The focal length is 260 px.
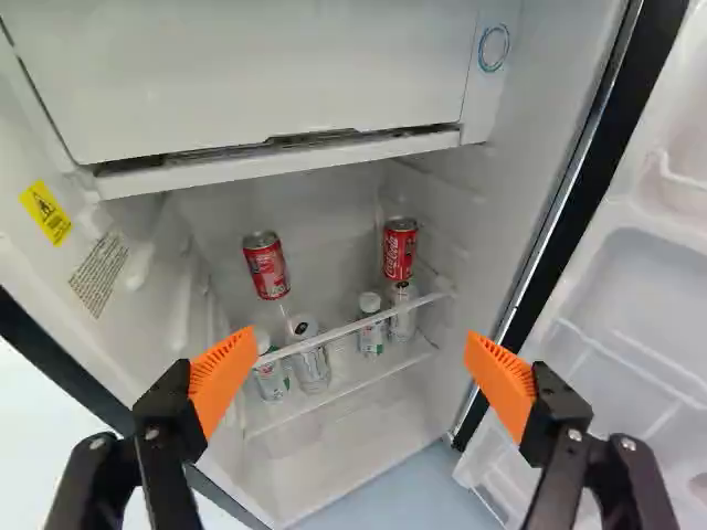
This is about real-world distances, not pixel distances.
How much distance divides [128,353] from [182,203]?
13.07 inches

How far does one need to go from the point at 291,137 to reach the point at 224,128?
0.191 feet

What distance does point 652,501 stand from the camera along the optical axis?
79mm

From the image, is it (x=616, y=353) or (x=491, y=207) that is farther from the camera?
(x=491, y=207)

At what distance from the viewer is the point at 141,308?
0.23 meters

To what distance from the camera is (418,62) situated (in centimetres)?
23.2

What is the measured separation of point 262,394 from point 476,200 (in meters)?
0.48

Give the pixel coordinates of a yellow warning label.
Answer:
(45, 212)

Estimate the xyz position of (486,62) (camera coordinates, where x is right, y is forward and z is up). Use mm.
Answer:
(121, 260, 216)

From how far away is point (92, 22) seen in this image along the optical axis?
136 millimetres

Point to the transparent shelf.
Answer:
(343, 331)

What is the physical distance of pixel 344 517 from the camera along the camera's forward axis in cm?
50.3

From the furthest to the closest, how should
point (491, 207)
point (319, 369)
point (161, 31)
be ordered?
point (319, 369) > point (491, 207) > point (161, 31)

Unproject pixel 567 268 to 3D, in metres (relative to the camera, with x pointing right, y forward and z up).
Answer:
(0.183, 0.238, 0.008)

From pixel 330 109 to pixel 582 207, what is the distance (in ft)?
0.86

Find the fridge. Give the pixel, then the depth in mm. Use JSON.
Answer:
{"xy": [298, 199], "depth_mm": 532}

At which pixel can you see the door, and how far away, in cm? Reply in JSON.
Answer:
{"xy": [652, 286], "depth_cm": 20.1}

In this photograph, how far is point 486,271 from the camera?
15.24 inches

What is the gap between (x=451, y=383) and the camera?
1.847 ft

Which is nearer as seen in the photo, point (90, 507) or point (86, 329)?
point (90, 507)

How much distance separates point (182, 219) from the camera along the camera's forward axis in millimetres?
430
